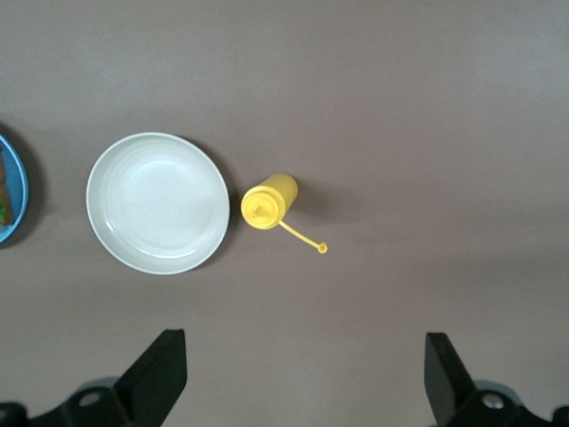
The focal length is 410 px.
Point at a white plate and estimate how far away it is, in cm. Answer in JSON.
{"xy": [158, 201], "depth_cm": 57.8}
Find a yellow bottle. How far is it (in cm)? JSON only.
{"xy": [268, 201], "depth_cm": 42.6}
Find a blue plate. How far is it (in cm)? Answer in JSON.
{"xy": [17, 178], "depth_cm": 57.0}
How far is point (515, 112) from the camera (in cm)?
55.2
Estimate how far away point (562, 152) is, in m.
0.56
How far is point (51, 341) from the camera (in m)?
0.63
